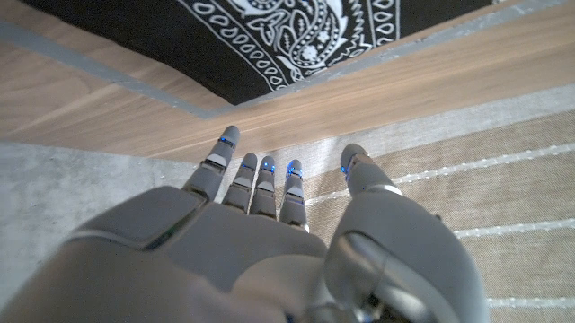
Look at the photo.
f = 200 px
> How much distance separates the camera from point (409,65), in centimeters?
That's 20 centimeters.
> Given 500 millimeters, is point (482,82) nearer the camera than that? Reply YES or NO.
YES
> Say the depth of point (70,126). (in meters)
Looks like 0.22 meters.
